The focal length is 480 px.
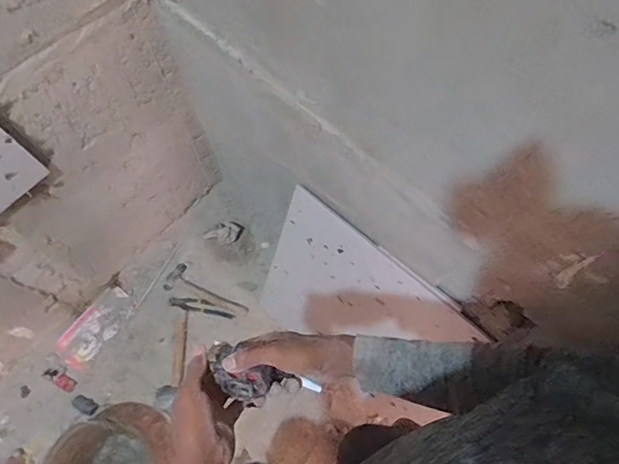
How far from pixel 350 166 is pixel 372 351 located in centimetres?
41.6

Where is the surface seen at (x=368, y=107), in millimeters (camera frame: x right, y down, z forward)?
(83, -176, 673)

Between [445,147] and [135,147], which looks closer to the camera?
[445,147]

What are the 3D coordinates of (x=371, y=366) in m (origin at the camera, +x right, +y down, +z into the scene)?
(0.068, 0.149, 0.526)

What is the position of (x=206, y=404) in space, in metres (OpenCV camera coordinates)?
(-0.110, 0.184, 0.508)

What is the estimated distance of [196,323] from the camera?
1.55m

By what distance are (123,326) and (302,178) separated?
864mm

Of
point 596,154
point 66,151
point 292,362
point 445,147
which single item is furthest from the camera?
point 66,151

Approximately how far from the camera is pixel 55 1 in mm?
791

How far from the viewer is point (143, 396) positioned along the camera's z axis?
147.2cm

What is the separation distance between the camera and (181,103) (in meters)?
1.22

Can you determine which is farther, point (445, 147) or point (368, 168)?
point (368, 168)

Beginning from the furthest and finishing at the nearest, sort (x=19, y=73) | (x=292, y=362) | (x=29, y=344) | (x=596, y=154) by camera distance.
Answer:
(x=29, y=344), (x=19, y=73), (x=292, y=362), (x=596, y=154)

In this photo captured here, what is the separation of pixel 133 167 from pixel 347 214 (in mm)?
612

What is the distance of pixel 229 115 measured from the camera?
1.13 metres

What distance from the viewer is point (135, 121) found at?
1.14 meters

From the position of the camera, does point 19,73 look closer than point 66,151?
Yes

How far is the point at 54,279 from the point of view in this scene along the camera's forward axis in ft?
4.37

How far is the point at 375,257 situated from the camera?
105.8 cm

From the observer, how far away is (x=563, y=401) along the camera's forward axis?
28.0 centimetres

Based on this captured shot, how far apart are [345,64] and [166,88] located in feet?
2.10

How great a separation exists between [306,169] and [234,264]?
67.8 cm

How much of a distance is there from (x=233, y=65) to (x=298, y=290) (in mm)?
679
